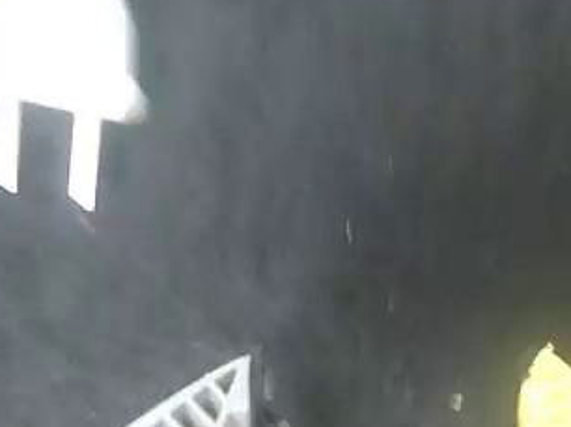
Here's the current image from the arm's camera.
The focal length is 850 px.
Tell me the distance from the viewpoint to point column 493, row 303. Measure in millimeters. Return JSON.
=> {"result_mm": 146}
the camera and the loose plug at column 49, row 4 less than 300 mm apart? Return JSON.
=> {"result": true}
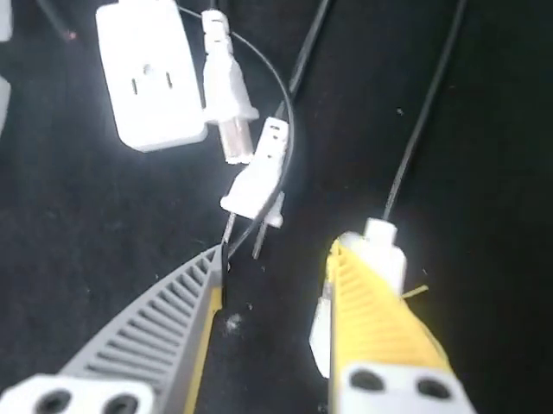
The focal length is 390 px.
Tell me the distance from the viewpoint to the black cloth at column 485, row 129. Measure in millimeters. Return JSON.
=> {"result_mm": 153}
the camera and the white block at column 381, row 240 less than 75 mm apart? Return JSON.
=> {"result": false}
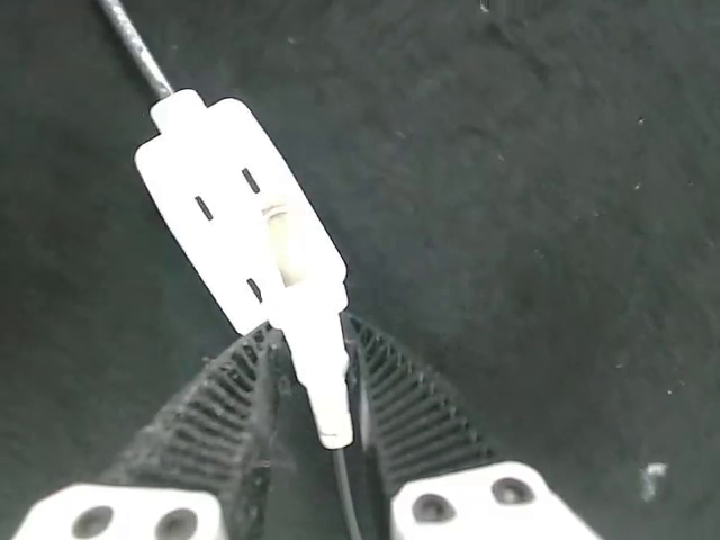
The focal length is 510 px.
Tell me the distance from the viewpoint to point column 74, row 106. Measure in millimeters. Return JSON.
=> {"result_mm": 122}
the camera and point column 510, row 314 less than 290 mm apart? Return JSON.
=> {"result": true}
